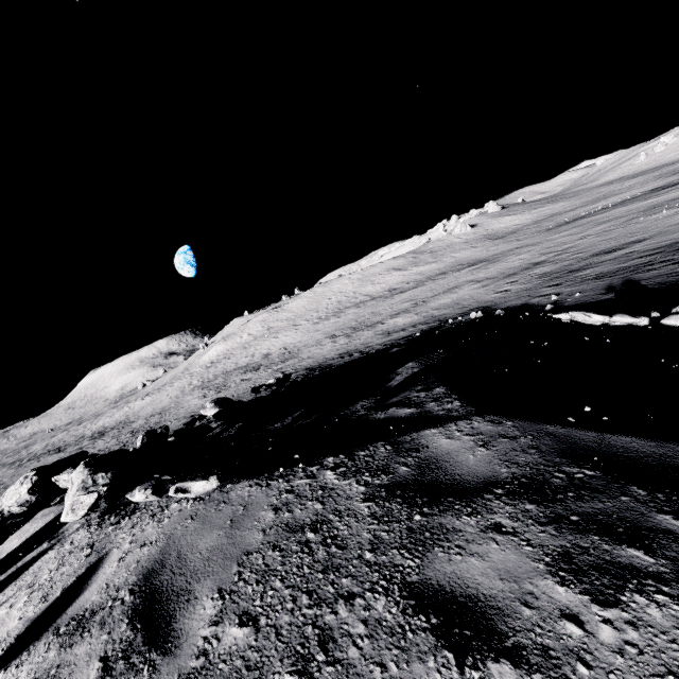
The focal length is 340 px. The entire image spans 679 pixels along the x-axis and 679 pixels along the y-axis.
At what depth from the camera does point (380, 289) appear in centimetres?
6191

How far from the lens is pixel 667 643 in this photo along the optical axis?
1640mm

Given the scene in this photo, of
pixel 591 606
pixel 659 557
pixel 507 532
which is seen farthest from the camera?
pixel 507 532

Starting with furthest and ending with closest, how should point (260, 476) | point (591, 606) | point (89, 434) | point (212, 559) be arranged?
point (89, 434) > point (260, 476) > point (212, 559) > point (591, 606)

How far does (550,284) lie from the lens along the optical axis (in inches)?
920

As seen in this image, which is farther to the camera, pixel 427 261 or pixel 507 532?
pixel 427 261

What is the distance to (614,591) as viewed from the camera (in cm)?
192

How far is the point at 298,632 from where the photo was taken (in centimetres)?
223

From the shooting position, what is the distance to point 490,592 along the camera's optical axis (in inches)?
83.0

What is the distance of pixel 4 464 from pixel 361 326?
3681 inches

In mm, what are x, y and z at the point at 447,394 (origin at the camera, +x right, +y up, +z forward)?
(1712, -869, 5398)

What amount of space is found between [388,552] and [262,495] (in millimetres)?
1763

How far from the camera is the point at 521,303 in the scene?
20766 mm

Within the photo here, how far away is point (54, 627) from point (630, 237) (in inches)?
1500

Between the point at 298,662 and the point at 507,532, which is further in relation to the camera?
the point at 507,532

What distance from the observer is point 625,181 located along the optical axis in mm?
70625

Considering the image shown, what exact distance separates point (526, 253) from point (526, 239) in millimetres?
14250

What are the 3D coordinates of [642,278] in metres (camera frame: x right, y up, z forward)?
(14.40, 2.90, 16.14)

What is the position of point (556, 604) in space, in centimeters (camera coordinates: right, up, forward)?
(124, -151, 194)

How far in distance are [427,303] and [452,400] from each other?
3383 cm

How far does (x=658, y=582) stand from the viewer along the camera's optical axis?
1896 millimetres

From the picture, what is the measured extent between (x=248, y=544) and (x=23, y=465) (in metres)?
80.3

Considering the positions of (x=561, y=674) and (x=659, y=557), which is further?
(x=659, y=557)
